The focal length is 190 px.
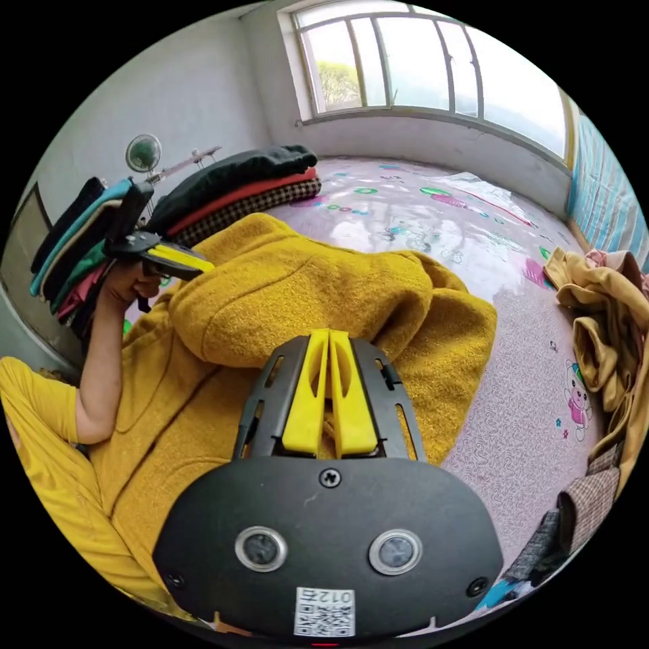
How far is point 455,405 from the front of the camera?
0.465 feet

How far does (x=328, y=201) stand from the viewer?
0.537m

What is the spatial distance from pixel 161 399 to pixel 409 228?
0.578 m

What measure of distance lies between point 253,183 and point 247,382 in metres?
0.590

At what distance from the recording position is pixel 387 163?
0.959 meters

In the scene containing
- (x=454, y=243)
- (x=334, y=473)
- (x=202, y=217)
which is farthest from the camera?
(x=202, y=217)

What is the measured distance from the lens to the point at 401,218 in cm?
41.6

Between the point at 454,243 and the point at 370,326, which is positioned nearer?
the point at 370,326

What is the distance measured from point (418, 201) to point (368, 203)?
172mm

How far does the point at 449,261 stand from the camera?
302mm

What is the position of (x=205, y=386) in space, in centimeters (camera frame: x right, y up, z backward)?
(-14.8, -6.9, -20.4)

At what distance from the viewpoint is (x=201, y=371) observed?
209 mm

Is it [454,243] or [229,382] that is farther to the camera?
[454,243]

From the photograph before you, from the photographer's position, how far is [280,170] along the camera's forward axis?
1.424 ft

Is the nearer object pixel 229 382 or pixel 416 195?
pixel 229 382

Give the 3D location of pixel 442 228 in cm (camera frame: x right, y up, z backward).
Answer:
(29.5, 25.4, -37.8)

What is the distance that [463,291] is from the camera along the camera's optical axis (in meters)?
0.191

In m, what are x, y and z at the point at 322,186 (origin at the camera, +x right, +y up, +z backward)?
(-0.008, 0.605, -0.667)

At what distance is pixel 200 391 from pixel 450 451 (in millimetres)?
293

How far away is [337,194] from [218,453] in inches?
30.17

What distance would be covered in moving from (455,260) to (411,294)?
25.7cm

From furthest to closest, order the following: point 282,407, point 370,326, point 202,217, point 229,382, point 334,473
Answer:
point 202,217, point 229,382, point 370,326, point 282,407, point 334,473

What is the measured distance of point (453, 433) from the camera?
0.437ft
